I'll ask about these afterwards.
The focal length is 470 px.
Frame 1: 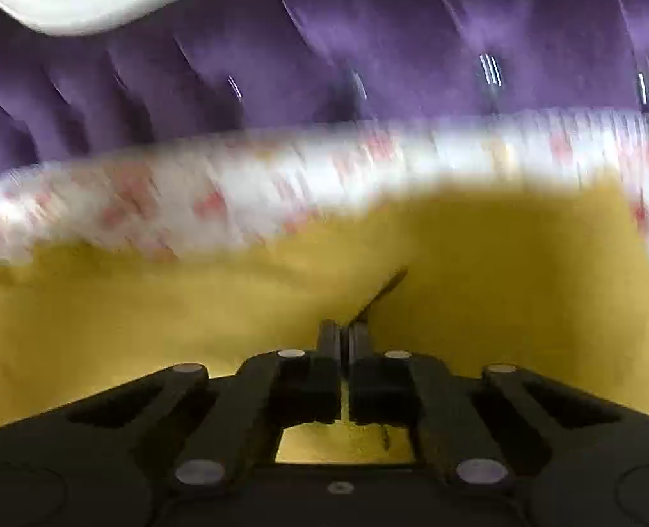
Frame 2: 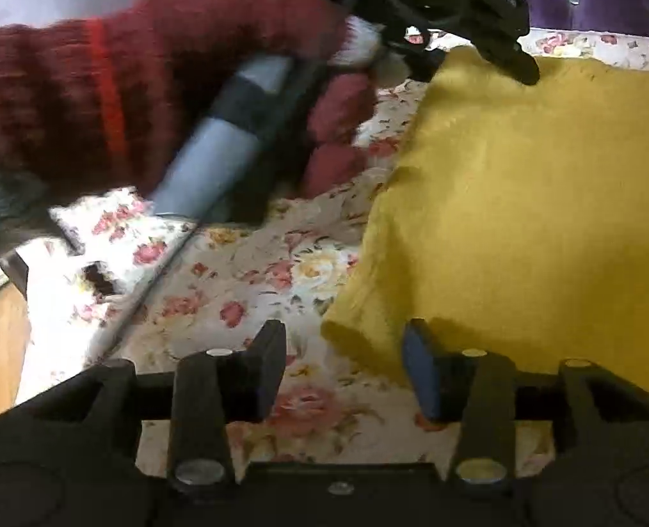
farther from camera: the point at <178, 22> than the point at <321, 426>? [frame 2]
no
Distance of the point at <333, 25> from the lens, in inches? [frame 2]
5.9
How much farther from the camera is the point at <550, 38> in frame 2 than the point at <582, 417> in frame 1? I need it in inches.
10.6
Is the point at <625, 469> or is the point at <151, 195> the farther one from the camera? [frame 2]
point at <151, 195>
